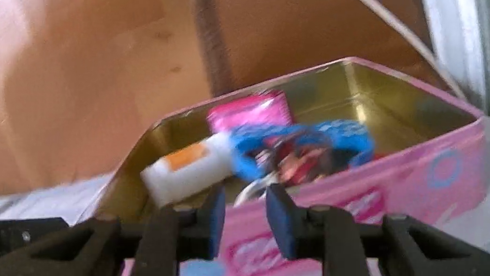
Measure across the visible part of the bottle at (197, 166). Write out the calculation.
Actual span ≈ 10.5 cm
Opposite edges: (148, 191), (234, 148)
Apparent span = √((234 − 148)² + (191 − 148)²) = 96 px
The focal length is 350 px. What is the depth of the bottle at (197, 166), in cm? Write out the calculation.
Distance from the camera = focal length × actual span ÷ apparent span = 350 × 10.5 ÷ 96 = 38.3 cm
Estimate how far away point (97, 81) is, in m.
0.514
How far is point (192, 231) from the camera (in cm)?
8.8
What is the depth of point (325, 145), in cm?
32.5
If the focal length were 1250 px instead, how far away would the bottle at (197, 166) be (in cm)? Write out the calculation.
Distance from the camera = focal length × actual span ÷ apparent span = 1250 × 10.5 ÷ 96 = 136.7 cm
